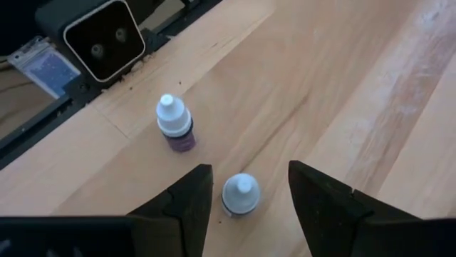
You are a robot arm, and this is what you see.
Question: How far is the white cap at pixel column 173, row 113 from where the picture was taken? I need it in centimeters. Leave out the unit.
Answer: 11.3

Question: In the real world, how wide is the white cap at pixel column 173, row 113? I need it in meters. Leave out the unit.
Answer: 0.017

